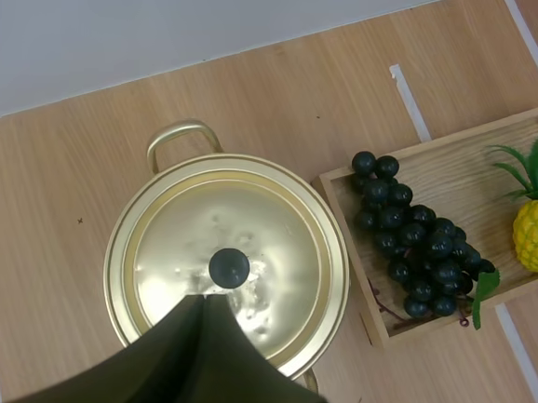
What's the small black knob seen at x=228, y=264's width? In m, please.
0.026 meters
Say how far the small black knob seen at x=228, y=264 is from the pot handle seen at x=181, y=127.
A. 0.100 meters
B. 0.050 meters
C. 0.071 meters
A. 0.100 meters
